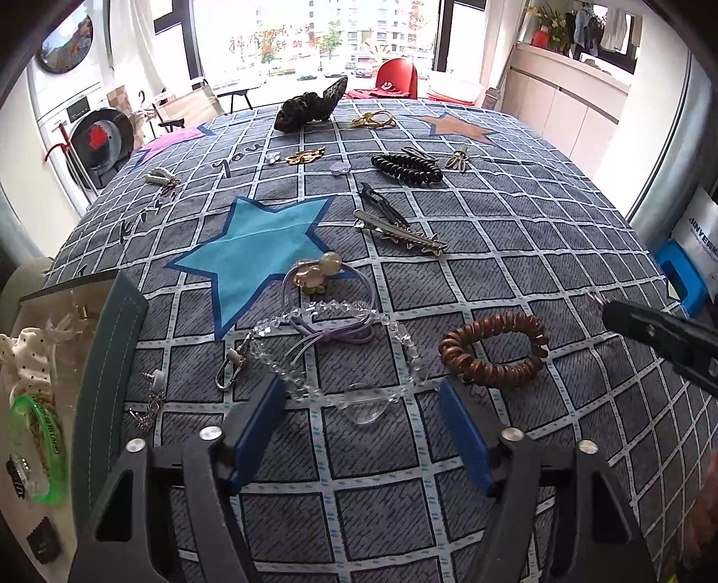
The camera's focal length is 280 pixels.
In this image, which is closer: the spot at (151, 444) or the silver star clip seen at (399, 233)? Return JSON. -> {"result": "spot at (151, 444)"}
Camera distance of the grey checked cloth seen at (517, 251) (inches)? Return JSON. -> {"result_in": 7.0}
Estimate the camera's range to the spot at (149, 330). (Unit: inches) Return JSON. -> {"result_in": 5.4}
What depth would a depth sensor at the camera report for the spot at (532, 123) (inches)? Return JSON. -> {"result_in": 49.4}
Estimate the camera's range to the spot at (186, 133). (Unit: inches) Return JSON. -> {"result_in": 14.1}
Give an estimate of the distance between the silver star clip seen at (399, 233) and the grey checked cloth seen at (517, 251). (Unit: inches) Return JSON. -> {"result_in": 3.5}
